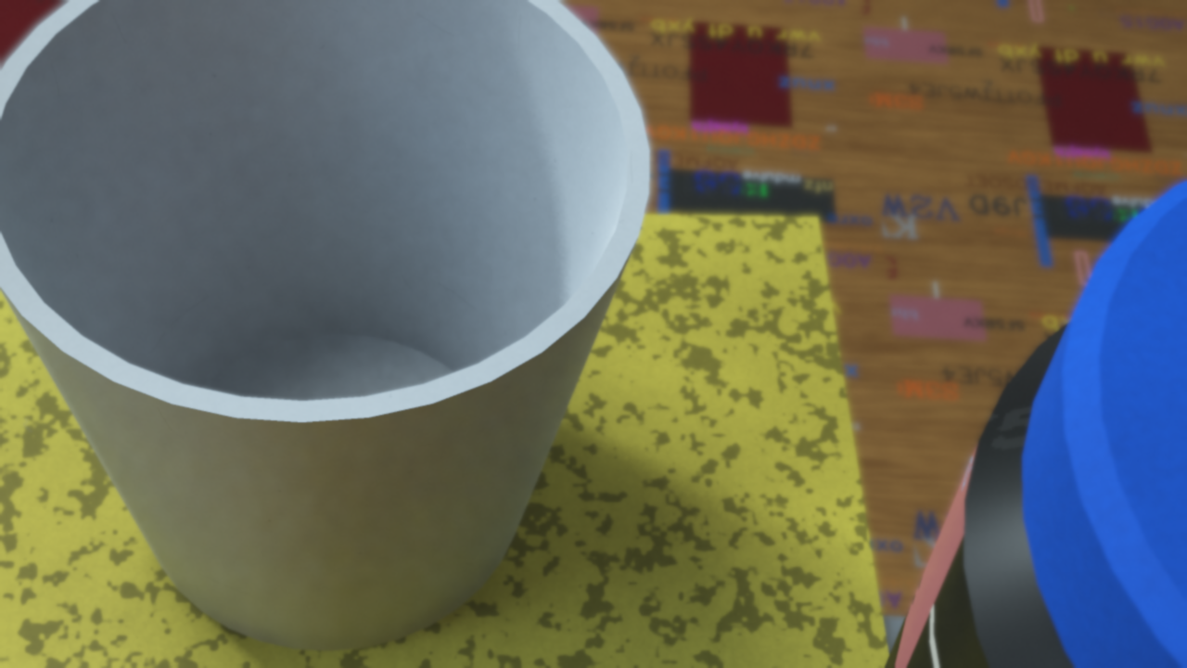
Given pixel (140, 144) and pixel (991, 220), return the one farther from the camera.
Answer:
Pixel (991, 220)
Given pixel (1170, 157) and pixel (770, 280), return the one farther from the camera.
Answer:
Pixel (1170, 157)
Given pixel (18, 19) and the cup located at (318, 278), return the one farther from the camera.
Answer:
Pixel (18, 19)
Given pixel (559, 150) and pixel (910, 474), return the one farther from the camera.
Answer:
Pixel (910, 474)
